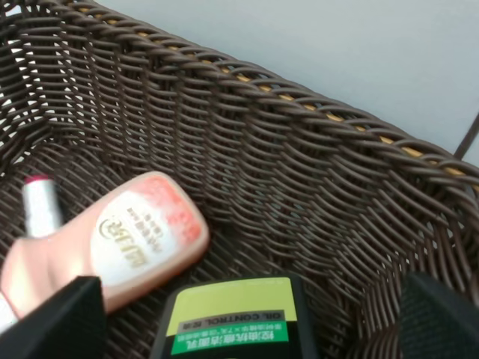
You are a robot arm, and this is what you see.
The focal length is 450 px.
> After a 72 mm push forward along its pointing axis, is the end effector still shy of the marker?
yes
> How far apart sideways are the gripper tips and the marker, and in what direction?
118 mm to the left.
